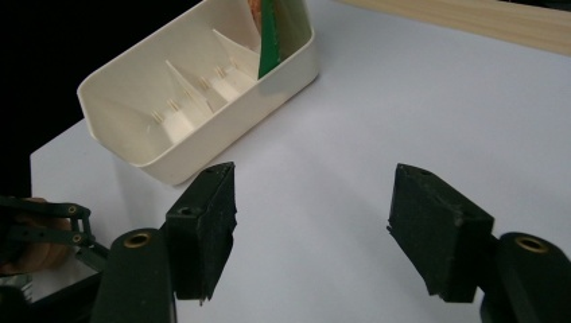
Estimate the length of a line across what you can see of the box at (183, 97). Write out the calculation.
Physical size ≈ 23.0 cm
Opposite edges: (107, 147), (308, 16)
Apparent size = √((308 − 107)² + (147 − 16)²) = 240 px
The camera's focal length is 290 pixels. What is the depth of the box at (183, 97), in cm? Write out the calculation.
Depth = focal length × physical size / apparent size = 290 × 23.0 / 240 = 27.8 cm
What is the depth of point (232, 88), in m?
0.379
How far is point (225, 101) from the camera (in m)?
0.367
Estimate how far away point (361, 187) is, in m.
0.235
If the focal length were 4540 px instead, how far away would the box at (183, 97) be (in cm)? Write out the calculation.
Depth = focal length × physical size / apparent size = 4540 × 23.0 / 240 = 435.1 cm
